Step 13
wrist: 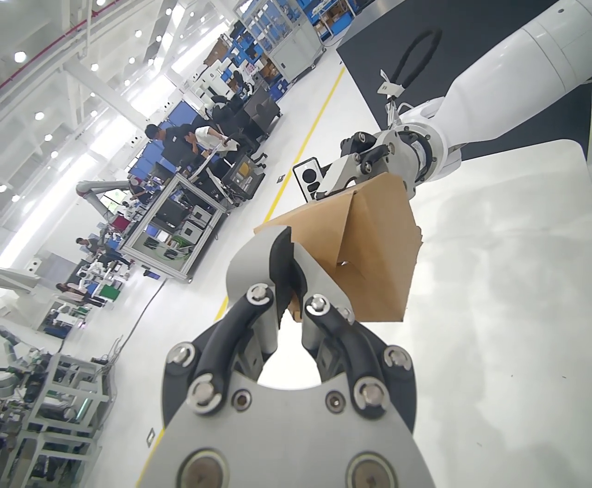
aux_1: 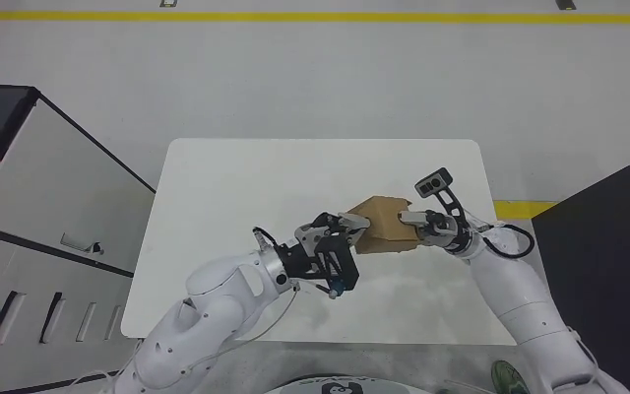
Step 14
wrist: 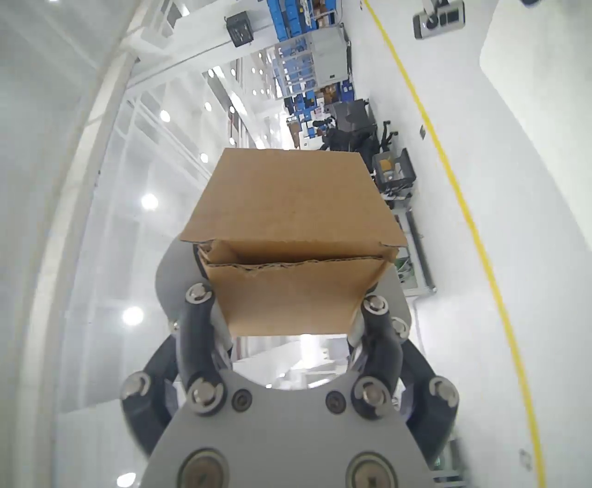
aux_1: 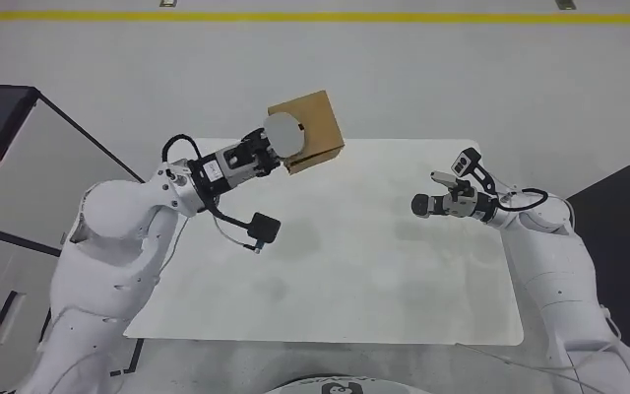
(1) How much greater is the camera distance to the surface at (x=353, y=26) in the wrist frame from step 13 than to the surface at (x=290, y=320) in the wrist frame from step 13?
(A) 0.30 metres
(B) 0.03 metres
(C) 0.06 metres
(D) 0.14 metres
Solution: (A) 0.30 metres
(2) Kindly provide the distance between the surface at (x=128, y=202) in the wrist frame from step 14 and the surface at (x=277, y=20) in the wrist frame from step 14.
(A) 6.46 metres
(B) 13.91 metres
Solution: (A) 6.46 metres
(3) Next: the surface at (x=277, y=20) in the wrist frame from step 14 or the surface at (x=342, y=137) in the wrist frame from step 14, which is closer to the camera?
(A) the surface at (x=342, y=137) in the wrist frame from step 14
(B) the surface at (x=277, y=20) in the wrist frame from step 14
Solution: (A) the surface at (x=342, y=137) in the wrist frame from step 14
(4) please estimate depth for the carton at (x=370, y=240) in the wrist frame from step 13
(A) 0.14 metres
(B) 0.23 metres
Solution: (A) 0.14 metres
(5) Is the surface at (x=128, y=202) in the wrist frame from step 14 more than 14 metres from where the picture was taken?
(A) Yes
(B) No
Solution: (B) No
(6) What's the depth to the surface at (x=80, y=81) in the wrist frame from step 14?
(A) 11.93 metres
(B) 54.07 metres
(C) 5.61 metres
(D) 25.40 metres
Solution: (C) 5.61 metres
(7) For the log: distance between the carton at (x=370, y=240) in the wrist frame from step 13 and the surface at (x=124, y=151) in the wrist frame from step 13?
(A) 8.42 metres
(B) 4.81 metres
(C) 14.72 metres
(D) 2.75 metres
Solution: (A) 8.42 metres
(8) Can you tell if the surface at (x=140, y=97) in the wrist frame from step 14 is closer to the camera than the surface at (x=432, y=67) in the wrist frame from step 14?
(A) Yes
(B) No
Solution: (B) No
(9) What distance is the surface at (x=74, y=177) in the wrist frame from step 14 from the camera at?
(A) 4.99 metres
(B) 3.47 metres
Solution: (A) 4.99 metres
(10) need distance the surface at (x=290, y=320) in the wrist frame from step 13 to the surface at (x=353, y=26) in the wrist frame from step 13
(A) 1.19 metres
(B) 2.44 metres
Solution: (A) 1.19 metres
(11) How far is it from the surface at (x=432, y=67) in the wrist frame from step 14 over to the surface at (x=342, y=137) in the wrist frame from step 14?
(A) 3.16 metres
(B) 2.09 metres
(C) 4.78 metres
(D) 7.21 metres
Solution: (B) 2.09 metres
